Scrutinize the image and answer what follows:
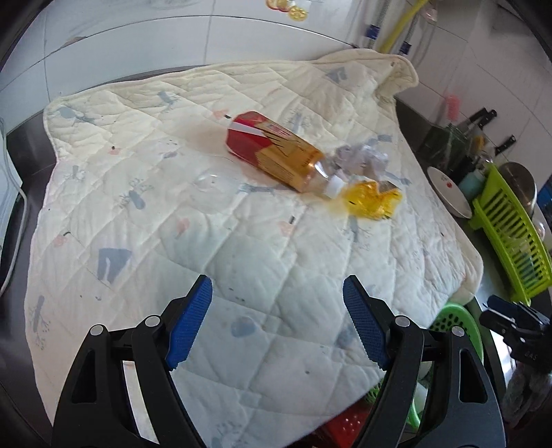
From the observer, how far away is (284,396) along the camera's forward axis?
0.473 ft

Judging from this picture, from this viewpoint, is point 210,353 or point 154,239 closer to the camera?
point 210,353

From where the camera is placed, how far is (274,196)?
28.4cm

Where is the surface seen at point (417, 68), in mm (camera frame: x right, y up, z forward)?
(469, 519, 451)

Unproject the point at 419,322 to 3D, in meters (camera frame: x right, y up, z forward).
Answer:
(0.189, -0.133, 0.215)

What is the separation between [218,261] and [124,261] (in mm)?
107

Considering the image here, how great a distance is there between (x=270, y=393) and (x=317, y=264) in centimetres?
14.9

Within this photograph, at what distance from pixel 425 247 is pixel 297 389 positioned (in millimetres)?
296

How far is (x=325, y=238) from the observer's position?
0.262 m

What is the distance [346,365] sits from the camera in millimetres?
171

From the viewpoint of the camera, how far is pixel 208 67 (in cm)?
28.2

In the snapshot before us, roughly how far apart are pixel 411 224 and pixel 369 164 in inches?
5.46

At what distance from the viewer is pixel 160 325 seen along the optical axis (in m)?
0.067

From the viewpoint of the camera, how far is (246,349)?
0.165 metres

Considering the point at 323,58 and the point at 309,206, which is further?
the point at 323,58

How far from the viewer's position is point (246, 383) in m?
0.145

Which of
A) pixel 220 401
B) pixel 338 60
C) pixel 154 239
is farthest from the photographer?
pixel 338 60

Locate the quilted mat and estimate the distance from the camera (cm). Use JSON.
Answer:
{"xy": [214, 238], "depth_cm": 22.6}
